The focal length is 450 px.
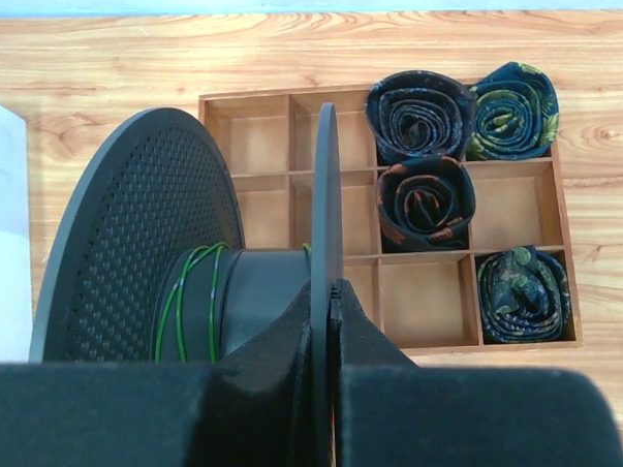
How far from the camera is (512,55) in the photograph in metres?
0.47

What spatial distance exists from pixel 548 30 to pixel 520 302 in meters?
0.32

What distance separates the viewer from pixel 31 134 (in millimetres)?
528

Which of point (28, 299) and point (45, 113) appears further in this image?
point (45, 113)

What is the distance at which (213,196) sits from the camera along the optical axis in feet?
0.67

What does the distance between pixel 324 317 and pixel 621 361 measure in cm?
42.4

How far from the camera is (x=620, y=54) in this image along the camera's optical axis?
1.499 ft

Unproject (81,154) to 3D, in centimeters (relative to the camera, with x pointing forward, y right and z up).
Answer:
(51.5, -25.5, 8.8)

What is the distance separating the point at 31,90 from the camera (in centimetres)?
54.0

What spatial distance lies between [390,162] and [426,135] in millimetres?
51

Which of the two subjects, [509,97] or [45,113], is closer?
[509,97]

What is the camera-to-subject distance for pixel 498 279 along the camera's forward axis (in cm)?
35.9

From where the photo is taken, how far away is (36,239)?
50.0 cm

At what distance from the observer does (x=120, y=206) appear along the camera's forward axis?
0.14 m

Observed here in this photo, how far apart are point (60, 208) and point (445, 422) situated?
55.4 centimetres

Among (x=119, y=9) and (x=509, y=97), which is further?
(x=119, y=9)

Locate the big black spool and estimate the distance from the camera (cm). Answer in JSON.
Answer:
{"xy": [152, 225], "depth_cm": 15.6}

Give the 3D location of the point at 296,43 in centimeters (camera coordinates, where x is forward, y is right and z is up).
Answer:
(51.0, -1.7, 21.7)
